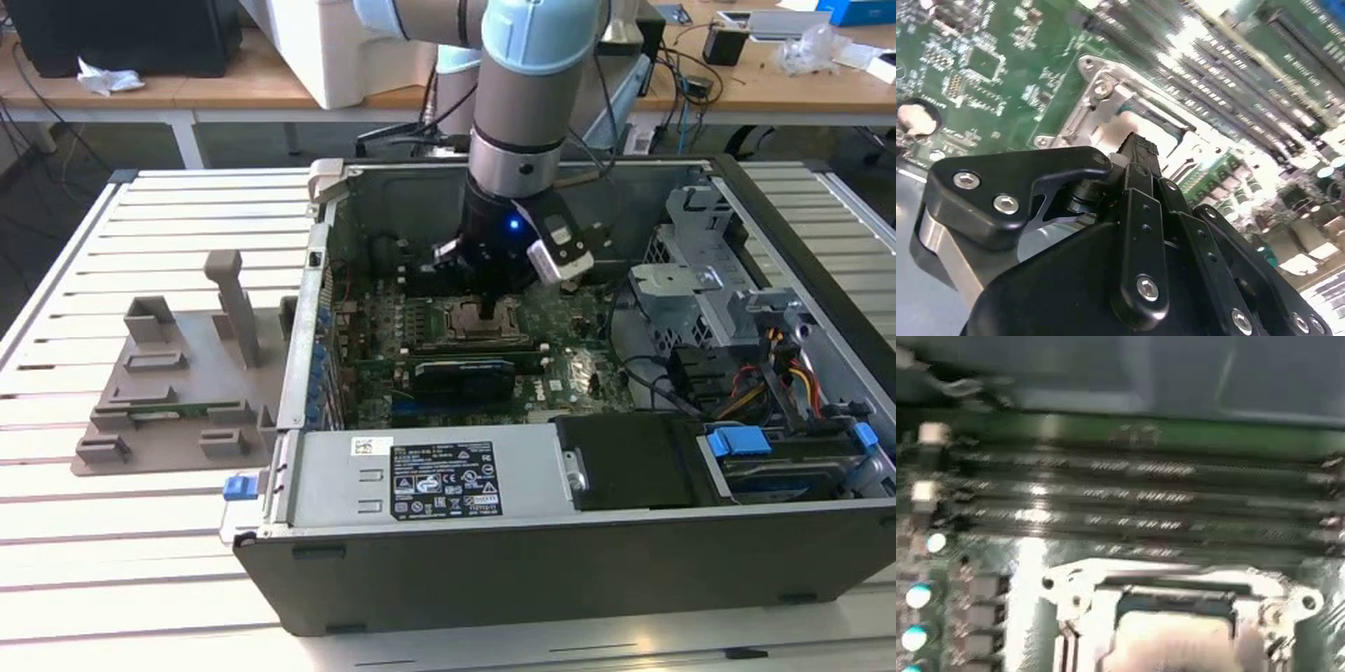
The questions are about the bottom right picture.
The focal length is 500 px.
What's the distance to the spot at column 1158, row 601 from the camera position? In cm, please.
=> I'd say 17 cm.
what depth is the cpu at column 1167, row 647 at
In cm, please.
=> That's 17 cm.
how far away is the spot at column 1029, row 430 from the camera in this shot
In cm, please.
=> It's about 19 cm away.
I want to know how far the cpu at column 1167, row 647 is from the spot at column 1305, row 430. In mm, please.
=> My estimate is 93 mm.
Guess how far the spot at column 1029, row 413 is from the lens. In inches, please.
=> The camera is 7 in from the spot at column 1029, row 413.
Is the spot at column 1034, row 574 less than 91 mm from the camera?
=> No.
